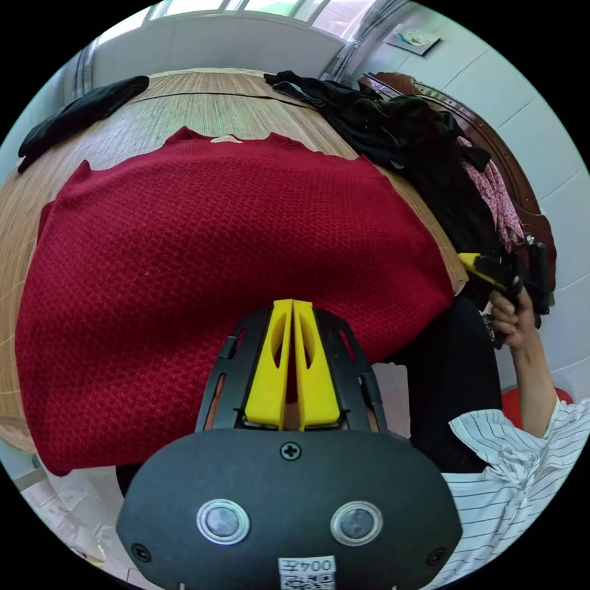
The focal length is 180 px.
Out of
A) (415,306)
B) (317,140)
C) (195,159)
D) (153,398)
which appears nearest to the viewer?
(153,398)

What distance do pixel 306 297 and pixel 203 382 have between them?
12.7 centimetres

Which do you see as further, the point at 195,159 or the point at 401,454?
the point at 195,159

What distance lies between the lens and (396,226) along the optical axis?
29.9 centimetres

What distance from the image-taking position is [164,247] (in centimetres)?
14.2

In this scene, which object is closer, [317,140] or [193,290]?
[193,290]

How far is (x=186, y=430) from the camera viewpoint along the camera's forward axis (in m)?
0.109

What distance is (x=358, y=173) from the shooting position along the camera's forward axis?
0.330m

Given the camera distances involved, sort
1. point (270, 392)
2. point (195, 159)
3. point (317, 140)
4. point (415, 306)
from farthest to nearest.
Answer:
1. point (317, 140)
2. point (415, 306)
3. point (195, 159)
4. point (270, 392)

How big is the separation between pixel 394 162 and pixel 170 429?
0.932 meters

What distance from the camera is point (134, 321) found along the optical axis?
0.118m

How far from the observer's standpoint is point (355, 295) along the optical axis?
0.218 m

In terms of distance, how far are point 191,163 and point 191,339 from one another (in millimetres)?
219

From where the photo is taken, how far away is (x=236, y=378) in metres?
0.071

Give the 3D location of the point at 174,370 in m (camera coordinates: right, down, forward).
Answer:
(-0.099, 0.061, 0.125)

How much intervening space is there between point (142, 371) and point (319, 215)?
0.254 m

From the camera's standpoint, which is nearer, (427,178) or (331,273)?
(331,273)

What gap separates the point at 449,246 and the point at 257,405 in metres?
0.794

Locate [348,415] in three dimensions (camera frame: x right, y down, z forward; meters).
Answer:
(0.021, 0.045, 0.059)

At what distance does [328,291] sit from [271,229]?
0.301ft

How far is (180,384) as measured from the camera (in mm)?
122

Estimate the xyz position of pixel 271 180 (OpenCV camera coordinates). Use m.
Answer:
(-0.031, -0.152, 0.220)

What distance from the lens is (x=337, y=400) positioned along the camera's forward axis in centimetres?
6.6
